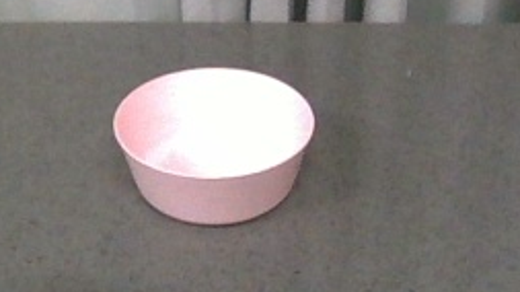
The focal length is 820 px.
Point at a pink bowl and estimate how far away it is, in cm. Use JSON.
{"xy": [212, 140], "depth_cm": 54.6}
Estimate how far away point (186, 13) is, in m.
0.717
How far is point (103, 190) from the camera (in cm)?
51.4
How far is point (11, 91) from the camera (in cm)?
61.7
